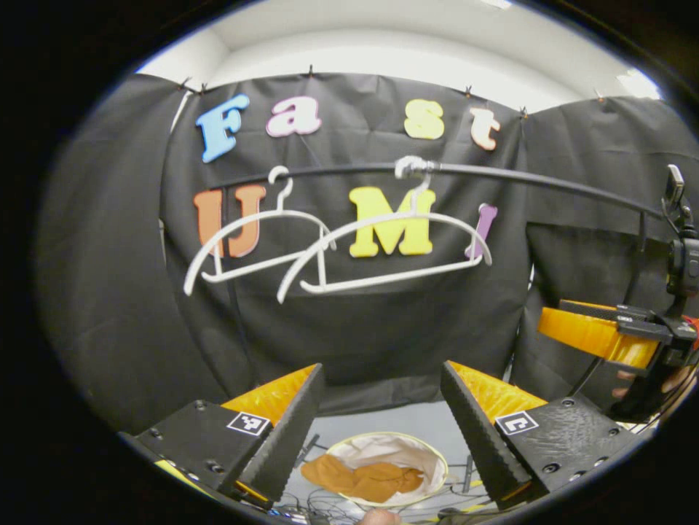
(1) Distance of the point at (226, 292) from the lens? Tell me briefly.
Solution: The range from the camera to the point at (226, 292) is 83.1 cm.
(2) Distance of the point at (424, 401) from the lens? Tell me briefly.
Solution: The range from the camera to the point at (424, 401) is 113.5 cm.
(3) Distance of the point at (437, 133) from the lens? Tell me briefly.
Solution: The range from the camera to the point at (437, 133) is 72.2 cm.
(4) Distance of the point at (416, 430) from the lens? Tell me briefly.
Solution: The range from the camera to the point at (416, 430) is 95.8 cm.
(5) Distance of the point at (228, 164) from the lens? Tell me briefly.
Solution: The range from the camera to the point at (228, 164) is 71.5 cm.
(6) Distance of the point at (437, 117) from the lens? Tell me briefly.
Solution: The range from the camera to the point at (437, 117) is 69.7 cm.
